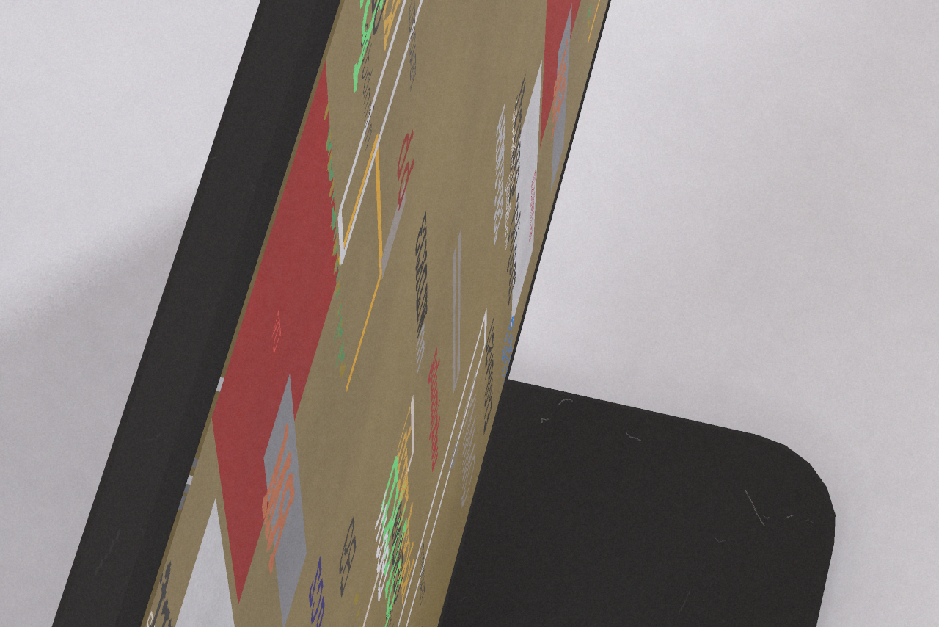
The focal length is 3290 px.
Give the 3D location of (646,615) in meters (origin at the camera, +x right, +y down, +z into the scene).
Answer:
(0.045, 0.077, 0.836)

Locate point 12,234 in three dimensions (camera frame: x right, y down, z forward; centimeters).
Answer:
(-12.5, -2.2, 89.9)

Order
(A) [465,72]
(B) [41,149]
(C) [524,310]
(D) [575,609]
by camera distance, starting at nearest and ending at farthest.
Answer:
(A) [465,72] < (C) [524,310] < (D) [575,609] < (B) [41,149]

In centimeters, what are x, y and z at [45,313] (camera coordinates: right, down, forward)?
(-11.5, 0.0, 88.8)

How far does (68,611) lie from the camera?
1.202ft

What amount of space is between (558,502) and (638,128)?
0.12 m

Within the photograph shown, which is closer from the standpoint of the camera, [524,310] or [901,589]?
[524,310]

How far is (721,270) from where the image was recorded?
2.937 feet

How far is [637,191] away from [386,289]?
40.1cm

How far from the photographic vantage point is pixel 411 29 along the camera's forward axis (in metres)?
0.48

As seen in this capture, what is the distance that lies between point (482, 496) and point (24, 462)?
12.2 centimetres

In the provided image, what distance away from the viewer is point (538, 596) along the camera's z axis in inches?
33.01

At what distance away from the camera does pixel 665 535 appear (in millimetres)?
847

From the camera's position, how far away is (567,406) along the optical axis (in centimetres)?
86.4

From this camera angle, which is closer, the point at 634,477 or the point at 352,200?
the point at 352,200

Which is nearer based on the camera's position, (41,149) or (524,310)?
(524,310)

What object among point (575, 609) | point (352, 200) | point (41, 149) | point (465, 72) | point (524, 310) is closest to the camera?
point (352, 200)

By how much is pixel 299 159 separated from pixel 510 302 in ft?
0.99

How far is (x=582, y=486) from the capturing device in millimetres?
853

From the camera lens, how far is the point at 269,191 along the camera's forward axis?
1.299ft

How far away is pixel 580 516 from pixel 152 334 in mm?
473

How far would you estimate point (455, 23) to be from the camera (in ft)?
1.72

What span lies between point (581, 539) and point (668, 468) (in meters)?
0.03
